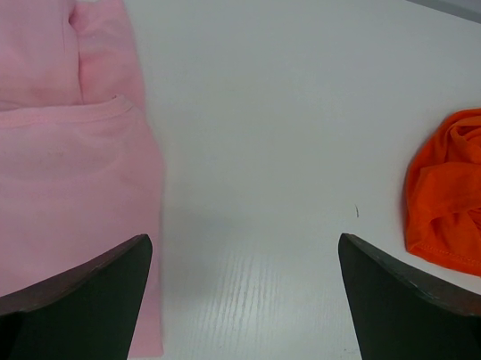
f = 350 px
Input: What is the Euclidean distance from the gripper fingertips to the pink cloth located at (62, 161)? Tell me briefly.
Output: Estimated at 24.4 cm.
